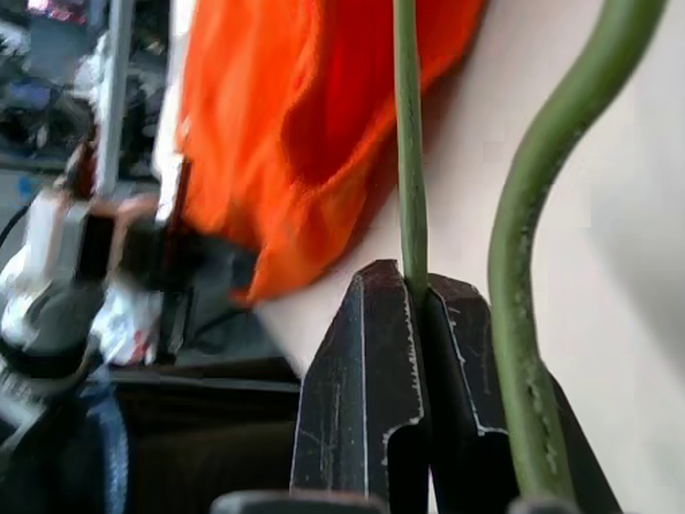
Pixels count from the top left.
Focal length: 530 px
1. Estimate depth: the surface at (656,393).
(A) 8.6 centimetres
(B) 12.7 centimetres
B
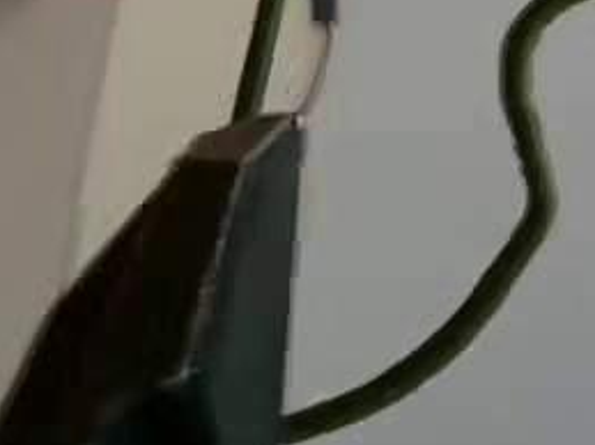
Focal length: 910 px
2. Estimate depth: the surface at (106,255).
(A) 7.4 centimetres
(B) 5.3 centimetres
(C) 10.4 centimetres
A
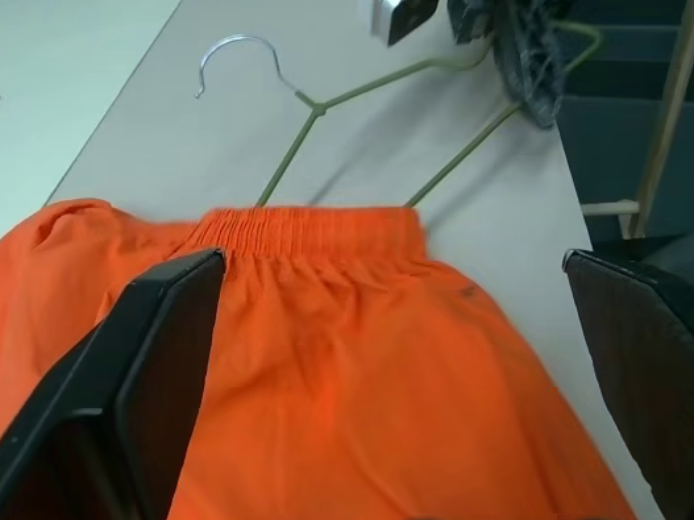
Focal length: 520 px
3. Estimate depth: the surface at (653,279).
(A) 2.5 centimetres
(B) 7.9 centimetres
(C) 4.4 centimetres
B
